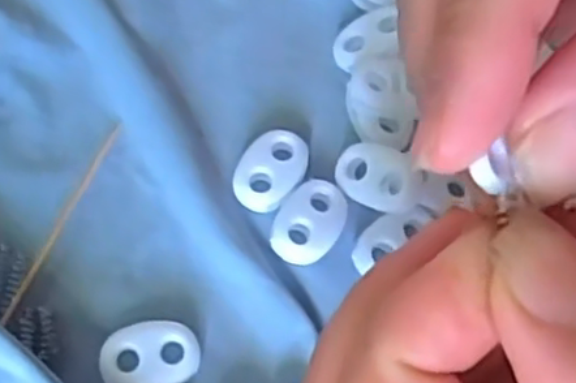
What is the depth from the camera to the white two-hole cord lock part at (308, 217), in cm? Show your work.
Edges: (338, 189), (279, 256)
Real span across the line of sight ≈ 2.2 cm
Apparent span = sqrt((338 - 279)^2 + (256 - 189)^2) = 89 px
Focal length ≈ 810 px
Depth = focal length * real span / apparent span = 810 * 2.2 / 89 = 20.0 cm
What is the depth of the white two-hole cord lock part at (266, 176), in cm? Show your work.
Edges: (300, 137), (239, 202)
Real span across the line of sight ≈ 2.2 cm
Apparent span = sqrt((300 - 239)^2 + (202 - 137)^2) = 89 px
Depth = focal length * real span / apparent span = 810 * 2.2 / 89 = 20.0 cm
